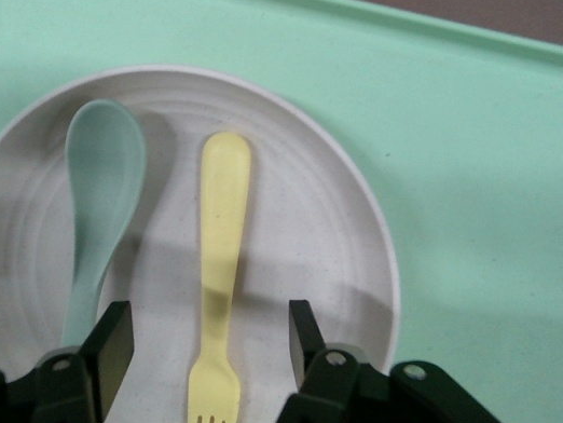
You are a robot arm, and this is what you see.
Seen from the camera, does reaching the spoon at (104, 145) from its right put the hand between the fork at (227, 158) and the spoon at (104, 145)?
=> yes
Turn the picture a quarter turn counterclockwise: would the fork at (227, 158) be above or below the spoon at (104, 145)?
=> above
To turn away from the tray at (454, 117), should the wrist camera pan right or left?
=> left
